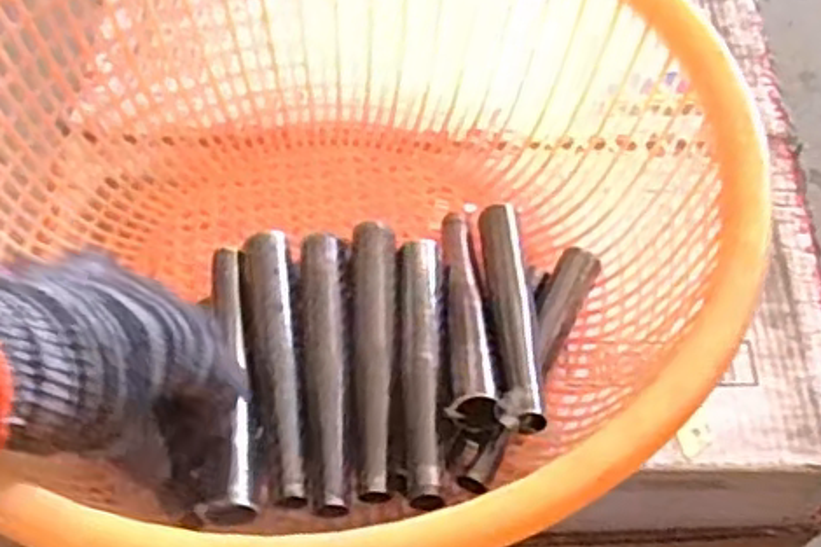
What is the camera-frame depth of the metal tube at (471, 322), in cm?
49.9
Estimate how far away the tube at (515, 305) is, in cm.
49.1
